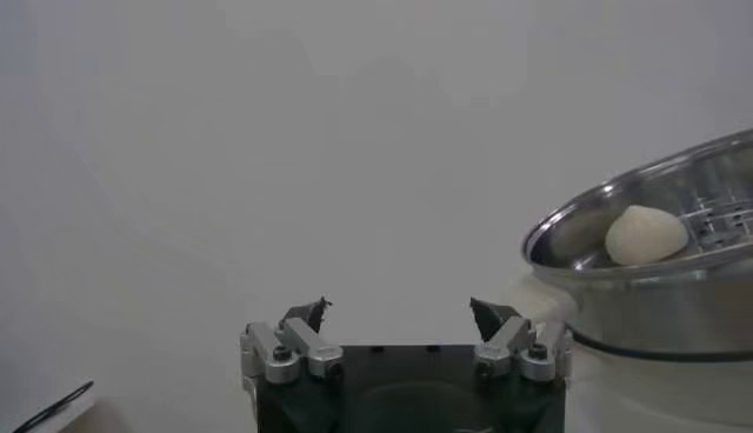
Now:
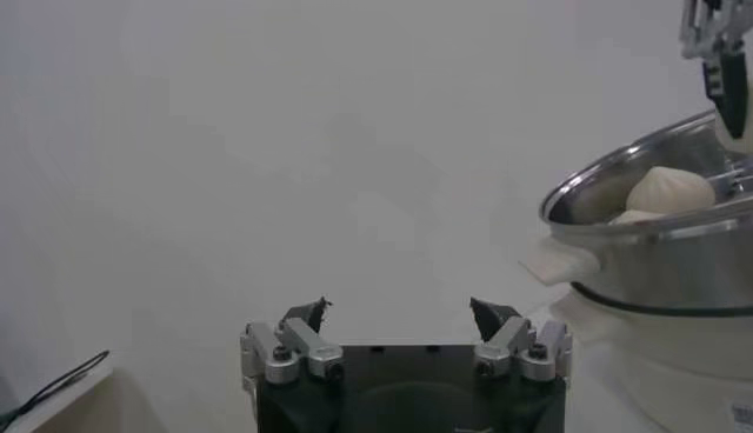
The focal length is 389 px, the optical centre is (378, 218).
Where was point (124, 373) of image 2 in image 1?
[107, 405]
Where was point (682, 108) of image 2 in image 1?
[659, 142]
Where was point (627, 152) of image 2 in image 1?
[604, 190]
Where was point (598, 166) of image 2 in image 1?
[576, 204]
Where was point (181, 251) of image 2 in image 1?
[170, 280]
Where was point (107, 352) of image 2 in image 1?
[91, 383]
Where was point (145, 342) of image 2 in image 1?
[131, 373]
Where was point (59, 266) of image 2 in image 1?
[44, 295]
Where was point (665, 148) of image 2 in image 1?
[639, 187]
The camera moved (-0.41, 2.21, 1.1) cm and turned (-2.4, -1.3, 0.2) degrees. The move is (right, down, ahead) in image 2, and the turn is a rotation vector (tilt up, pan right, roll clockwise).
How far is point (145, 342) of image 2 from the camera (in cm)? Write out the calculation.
In image 1: (131, 373)
Lens distortion: small
Without the rotation = (131, 373) rotated by (2.4, 1.3, -0.2) degrees = (147, 353)
Parallax in y = 353 - 342 = 11 px
Pixels from centre = 353 - 218 = 135 px
Depth = (focal length × move down - pixels from centre × move ahead) / parallax = (389 × 2.21 - 135 × 1.1) / 11 = (859.69 - 148.5) / 11 = 711.19 / 11 = 64.7 cm
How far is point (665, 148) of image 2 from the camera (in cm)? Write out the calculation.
In image 1: (639, 187)
Lens distortion: small
Without the rotation = (639, 187) rotated by (2.4, 1.3, -0.2) degrees = (653, 169)
Parallax in y = 169 - 148 = 21 px
Pixels from centre = 169 - 218 = -49 px
Depth = (focal length × move down - pixels from centre × move ahead) / parallax = (389 × 2.21 - (-49) × 1.1) / 21 = (859.69 - (-53.9)) / 21 = 913.59 / 21 = 43.5 cm
